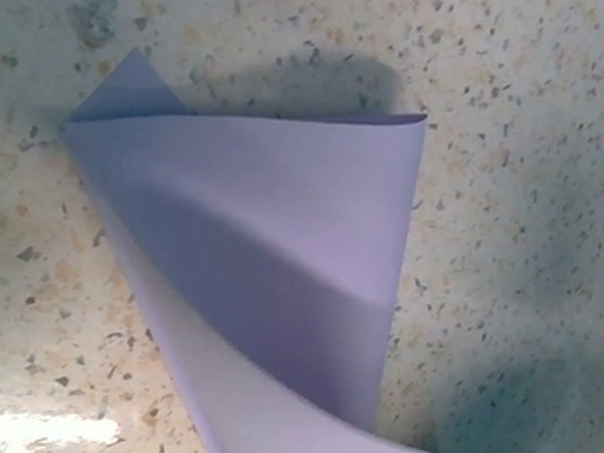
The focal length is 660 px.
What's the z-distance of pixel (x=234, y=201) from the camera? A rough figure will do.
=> 128 millimetres
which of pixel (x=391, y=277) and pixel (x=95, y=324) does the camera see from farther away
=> pixel (x=391, y=277)
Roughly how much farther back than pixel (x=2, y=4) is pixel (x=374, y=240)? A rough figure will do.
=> 50 millimetres
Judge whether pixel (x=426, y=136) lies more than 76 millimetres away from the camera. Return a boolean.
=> true
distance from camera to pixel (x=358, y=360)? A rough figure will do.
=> 161 millimetres
